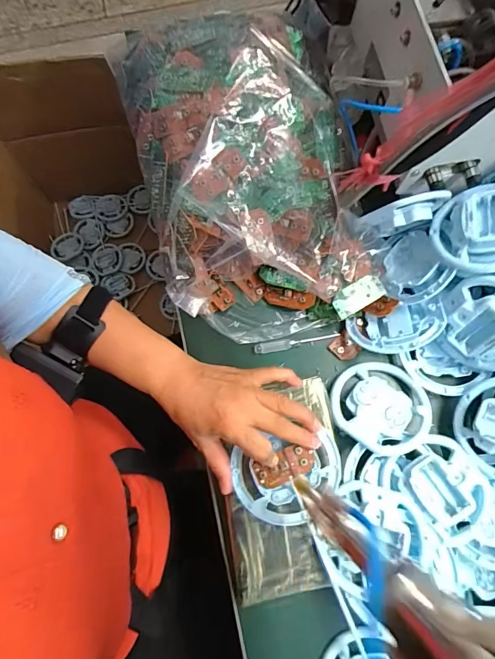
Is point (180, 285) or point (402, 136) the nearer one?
point (402, 136)

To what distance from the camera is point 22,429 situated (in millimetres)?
239

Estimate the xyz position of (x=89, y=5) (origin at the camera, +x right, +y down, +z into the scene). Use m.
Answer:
(-0.584, -1.201, 1.497)

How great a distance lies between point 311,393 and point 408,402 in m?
0.109

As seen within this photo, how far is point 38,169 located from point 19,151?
0.081 meters

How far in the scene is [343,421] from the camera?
43.4 cm

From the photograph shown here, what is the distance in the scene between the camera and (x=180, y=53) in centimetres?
44.1

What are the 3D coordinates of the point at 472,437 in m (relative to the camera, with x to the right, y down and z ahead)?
(0.235, 0.113, 0.422)

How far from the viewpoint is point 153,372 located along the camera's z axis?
0.383m

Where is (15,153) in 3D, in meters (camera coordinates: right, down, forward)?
(-0.624, -0.474, 1.090)

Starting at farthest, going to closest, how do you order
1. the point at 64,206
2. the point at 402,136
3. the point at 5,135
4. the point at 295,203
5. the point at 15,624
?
1. the point at 64,206
2. the point at 5,135
3. the point at 295,203
4. the point at 402,136
5. the point at 15,624

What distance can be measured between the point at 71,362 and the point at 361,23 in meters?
0.537

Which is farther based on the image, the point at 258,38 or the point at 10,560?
the point at 258,38

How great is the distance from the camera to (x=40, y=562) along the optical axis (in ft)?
0.742

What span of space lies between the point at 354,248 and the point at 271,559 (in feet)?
1.118

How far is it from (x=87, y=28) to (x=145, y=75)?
138.9cm

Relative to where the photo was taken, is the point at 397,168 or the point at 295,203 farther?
the point at 295,203

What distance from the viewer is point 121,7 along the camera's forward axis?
1488 millimetres

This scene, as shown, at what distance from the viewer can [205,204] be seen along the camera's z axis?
1.443 feet

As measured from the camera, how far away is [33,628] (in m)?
0.212

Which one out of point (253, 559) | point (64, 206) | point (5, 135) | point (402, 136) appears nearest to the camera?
point (402, 136)

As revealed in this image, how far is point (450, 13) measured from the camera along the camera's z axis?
14.09 inches

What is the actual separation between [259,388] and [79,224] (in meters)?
1.110
